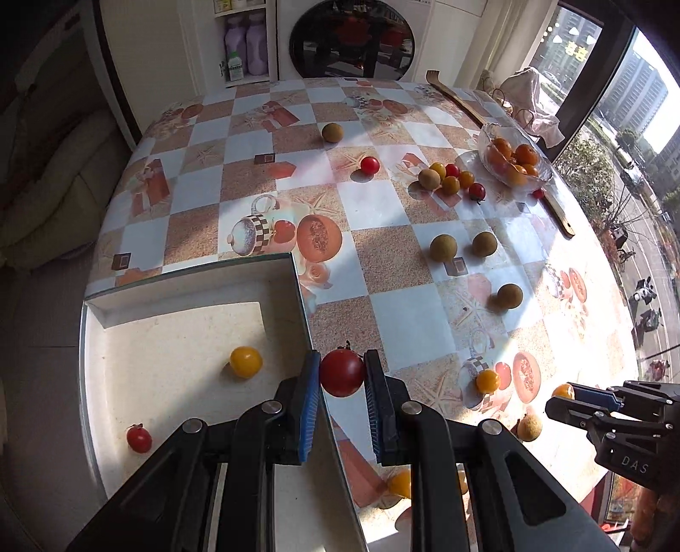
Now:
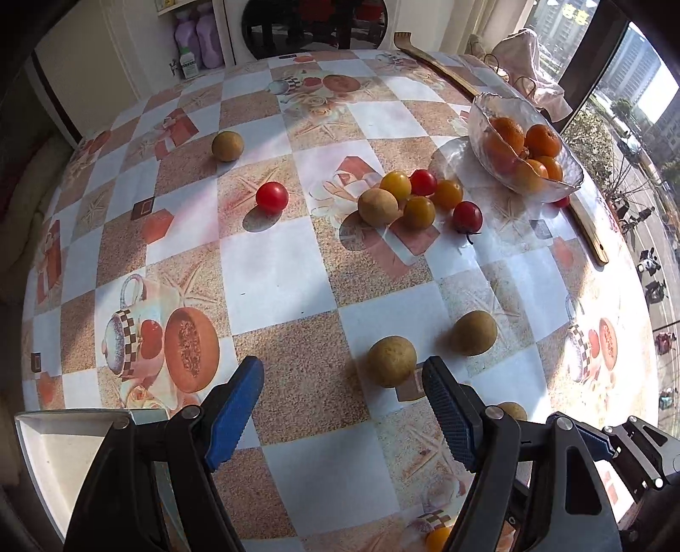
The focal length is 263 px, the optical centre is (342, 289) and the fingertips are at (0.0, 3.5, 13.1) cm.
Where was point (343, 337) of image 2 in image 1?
[415, 238]
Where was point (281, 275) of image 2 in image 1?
[377, 205]
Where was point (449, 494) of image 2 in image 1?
[485, 345]
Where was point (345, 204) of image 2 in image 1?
[409, 177]
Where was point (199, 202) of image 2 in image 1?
[315, 161]
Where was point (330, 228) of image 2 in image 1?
[402, 187]
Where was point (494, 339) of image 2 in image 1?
[496, 251]
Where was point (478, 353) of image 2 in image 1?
[487, 255]
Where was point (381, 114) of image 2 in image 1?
[423, 131]
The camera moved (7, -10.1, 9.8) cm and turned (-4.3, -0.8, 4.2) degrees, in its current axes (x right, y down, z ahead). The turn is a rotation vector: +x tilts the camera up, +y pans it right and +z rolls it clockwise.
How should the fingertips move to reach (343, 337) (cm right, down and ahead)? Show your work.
Same point in image 1: (415, 238)
Lens distortion: small
Corrected for the turn = (415, 238) rotated by (4.3, 0.8, -4.2) degrees = (416, 211)
Disparity in y = 211 - 337 = -126 px
Pixels from centre = 211 - 289 = -78 px
Depth = (focal length * move down - pixels from centre * move ahead) / disparity = (263 * (-10.1) - (-78) * 9.8) / (-126) = (-2656.3 - (-764.4)) / (-126) = -1891.9 / (-126) = 15.0 cm
Right of the camera = (x - centre x) * depth / focal length = (343 - 342) * 15.0 / 263 = 0.1 cm
Down from the camera = (y - centre y) * depth / focal length = (337 - 289) * 15.0 / 263 = 2.7 cm
Offset = (right, down, depth) - fingertips = (0.1, 2.7, 15.0) - (0.0, 3.5, 13.1) = (0.1, -0.8, 1.9) cm
Would closing now pinch that exact spot? no
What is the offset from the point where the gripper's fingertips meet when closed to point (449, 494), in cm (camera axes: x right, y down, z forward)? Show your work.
Same point in image 1: (485, 345)
Lens distortion: too large to triangulate
Estimated depth ≈ 11.5 cm
Right of the camera ≈ 6.6 cm
Down from the camera ≈ 12.7 cm
Offset = (right, down, depth) - fingertips = (6.6, 12.7, 11.5) - (0.0, 3.5, 13.1) = (6.6, 9.2, -1.6) cm
Would closing now pinch that exact spot? no
